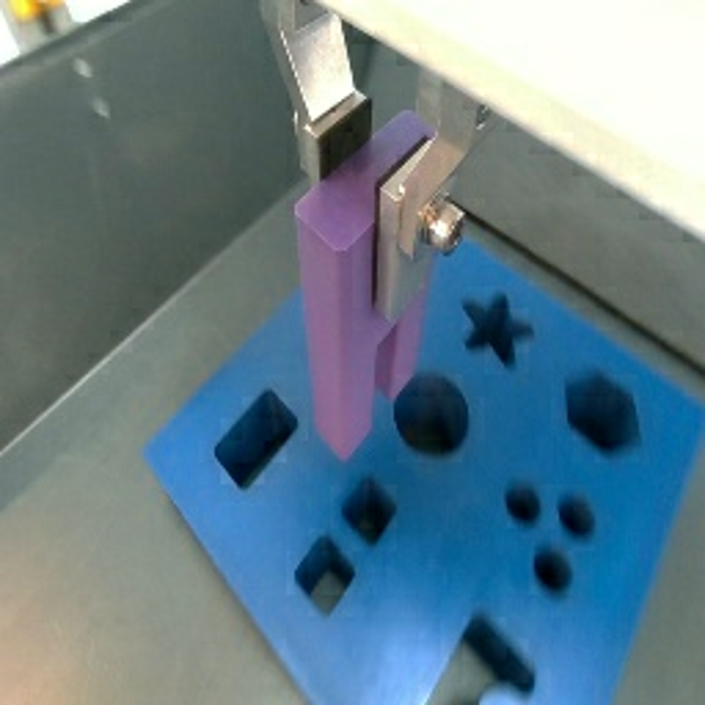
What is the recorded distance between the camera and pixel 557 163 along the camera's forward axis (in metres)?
0.34

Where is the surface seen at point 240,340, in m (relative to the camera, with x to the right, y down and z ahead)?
(-0.081, -0.007, 0.334)

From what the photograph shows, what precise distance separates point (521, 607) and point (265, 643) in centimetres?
13.6

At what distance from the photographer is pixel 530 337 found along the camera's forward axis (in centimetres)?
26.9

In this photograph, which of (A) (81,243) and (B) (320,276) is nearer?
(B) (320,276)

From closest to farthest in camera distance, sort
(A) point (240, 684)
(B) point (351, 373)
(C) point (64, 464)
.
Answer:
(B) point (351, 373)
(A) point (240, 684)
(C) point (64, 464)

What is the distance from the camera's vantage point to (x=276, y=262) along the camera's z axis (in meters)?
0.37

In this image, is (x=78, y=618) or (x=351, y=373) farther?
(x=78, y=618)

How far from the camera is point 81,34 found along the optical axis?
26.7 cm

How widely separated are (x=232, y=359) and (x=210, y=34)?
0.19 m

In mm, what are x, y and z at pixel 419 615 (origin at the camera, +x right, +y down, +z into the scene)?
(35, 91, 196)

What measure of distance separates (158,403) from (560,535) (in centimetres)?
26.3

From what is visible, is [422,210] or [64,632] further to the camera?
[64,632]

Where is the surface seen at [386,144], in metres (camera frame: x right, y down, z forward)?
(0.013, -0.049, 0.136)

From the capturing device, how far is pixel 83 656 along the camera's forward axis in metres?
0.23

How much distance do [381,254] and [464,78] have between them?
0.06 meters

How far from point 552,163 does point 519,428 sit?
0.20 metres

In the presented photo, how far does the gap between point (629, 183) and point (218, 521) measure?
0.672ft

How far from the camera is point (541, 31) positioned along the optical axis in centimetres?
6.4

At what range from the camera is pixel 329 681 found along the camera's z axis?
7.27 inches

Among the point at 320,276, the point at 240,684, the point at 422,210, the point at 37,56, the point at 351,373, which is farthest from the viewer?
the point at 37,56

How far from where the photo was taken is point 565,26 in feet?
0.20

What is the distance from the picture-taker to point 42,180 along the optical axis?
0.889ft
